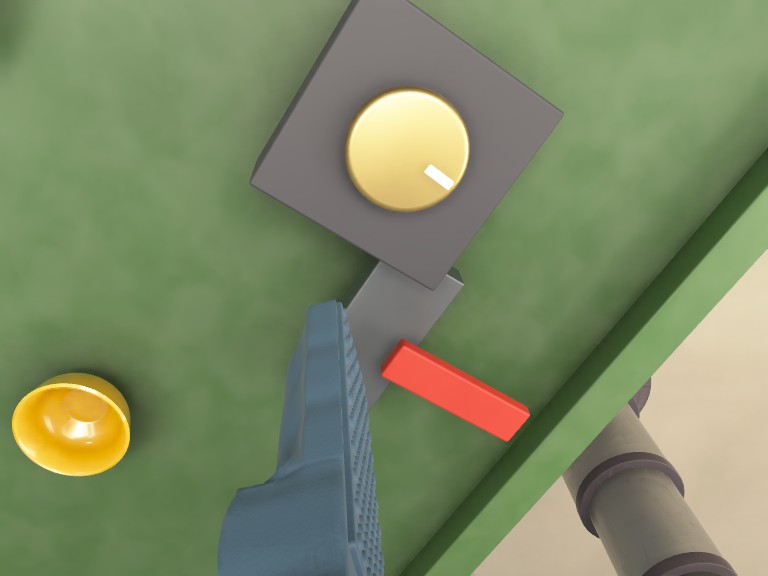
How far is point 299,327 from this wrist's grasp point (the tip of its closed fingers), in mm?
322

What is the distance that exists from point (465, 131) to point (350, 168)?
0.217 ft

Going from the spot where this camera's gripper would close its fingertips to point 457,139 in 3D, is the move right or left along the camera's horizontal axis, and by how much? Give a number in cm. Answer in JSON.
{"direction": "right", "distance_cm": 4.8}

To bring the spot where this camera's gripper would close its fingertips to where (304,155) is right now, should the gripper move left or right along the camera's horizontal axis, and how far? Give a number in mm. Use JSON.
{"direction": "left", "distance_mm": 36}

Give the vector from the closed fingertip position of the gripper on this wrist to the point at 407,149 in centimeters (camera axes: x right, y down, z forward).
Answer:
(2.1, -9.4, 18.1)

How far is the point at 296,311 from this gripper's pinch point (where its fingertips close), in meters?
0.316

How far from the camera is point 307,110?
0.380m

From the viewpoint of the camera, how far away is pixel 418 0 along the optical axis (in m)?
0.431

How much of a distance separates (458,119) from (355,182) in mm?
66

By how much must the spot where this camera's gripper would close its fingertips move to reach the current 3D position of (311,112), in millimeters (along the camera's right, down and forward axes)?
(-32, -114, 178)

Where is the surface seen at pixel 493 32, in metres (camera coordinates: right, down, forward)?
(0.069, -0.162, 0.442)

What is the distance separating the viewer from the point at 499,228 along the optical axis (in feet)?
1.636

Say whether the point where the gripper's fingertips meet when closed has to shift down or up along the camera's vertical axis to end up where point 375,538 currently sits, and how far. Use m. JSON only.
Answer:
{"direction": "down", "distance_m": 0.033}

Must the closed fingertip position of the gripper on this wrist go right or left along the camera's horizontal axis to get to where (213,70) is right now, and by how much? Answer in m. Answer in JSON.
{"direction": "left", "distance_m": 0.099}

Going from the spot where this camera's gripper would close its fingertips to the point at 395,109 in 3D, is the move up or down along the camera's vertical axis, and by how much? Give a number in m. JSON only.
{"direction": "up", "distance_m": 0.114}

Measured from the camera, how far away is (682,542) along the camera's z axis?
788 mm

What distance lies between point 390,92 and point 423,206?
6.6cm

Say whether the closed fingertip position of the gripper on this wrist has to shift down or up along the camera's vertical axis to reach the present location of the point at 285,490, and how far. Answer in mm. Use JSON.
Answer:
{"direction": "down", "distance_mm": 18}

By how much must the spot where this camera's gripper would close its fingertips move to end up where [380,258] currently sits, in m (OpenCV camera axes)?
(0.006, -0.036, 0.217)

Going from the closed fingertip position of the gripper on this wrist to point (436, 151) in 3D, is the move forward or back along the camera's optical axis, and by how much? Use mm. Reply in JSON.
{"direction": "forward", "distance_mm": 182}
